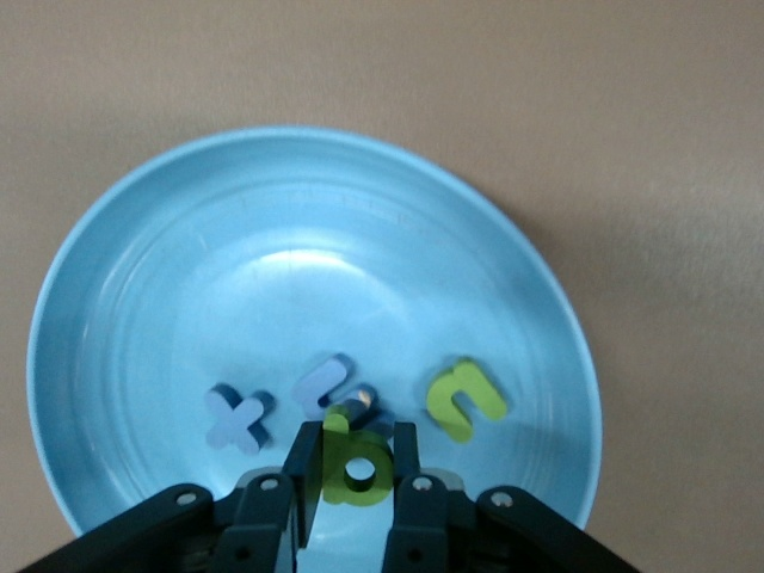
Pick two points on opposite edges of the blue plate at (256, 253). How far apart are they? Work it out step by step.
Real span ≈ 18.2 cm
Edges: (32, 331), (578, 324)
Span in pixels = √((578 − 32)² + (331 − 324)²) = 546 px
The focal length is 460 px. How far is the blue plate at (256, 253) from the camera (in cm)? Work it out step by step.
Distance from the camera = focal length × real span ÷ span in pixels = 460 × 18.2 ÷ 546 = 15.3 cm
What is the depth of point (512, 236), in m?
0.133
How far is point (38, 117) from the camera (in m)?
0.176
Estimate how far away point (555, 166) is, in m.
0.153
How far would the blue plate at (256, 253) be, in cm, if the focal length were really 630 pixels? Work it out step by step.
Distance from the camera = focal length × real span ÷ span in pixels = 630 × 18.2 ÷ 546 = 21.0 cm
